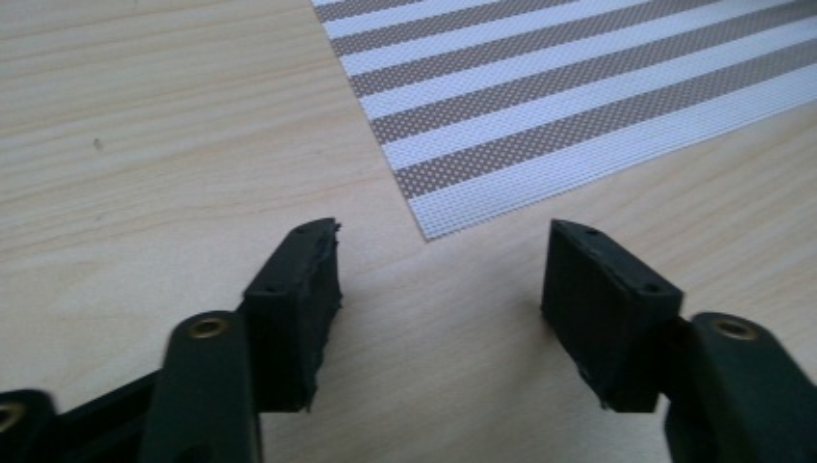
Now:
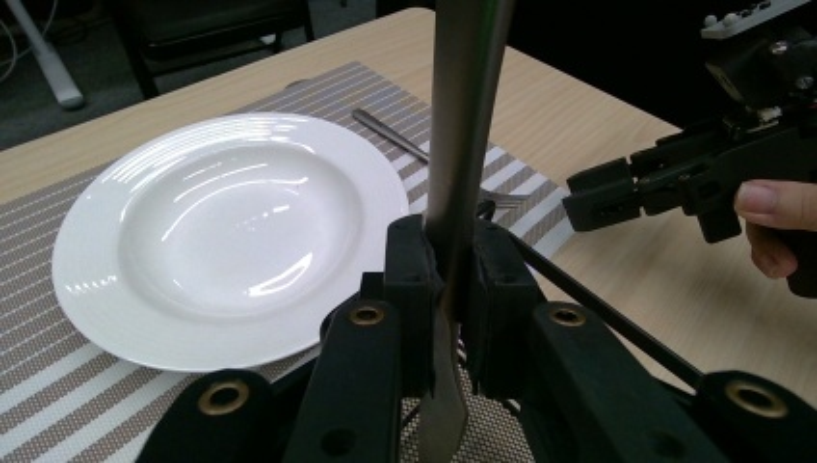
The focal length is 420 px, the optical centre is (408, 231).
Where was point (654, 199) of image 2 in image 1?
out of view
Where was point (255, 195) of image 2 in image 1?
out of view
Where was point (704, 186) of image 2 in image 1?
out of view
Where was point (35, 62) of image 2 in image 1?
out of view
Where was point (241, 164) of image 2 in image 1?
out of view
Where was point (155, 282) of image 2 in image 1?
out of view
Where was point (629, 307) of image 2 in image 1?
out of view
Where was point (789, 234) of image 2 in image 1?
out of view
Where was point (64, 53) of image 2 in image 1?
out of view
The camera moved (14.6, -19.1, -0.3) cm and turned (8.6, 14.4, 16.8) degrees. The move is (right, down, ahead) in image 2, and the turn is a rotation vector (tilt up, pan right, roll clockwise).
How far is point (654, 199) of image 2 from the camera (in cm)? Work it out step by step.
Match in image 1: out of view, so can't triangulate
Estimated depth ≈ 22.9 cm
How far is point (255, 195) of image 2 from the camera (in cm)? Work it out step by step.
Match in image 1: out of view, so can't triangulate
Estimated depth ≈ 31.3 cm
